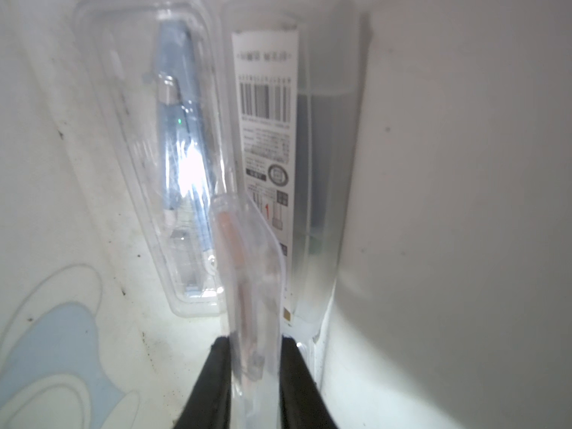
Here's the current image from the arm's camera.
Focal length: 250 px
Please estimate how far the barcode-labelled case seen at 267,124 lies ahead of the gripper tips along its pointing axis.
2.5 centimetres more.

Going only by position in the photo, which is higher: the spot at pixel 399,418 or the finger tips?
The finger tips are higher in the photo.

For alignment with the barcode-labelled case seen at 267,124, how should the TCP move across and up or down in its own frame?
Move the gripper 0.3 centimetres to the right and 7.4 centimetres up.

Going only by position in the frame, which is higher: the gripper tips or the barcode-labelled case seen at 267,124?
In the frame, the barcode-labelled case seen at 267,124 appears higher than the gripper tips.

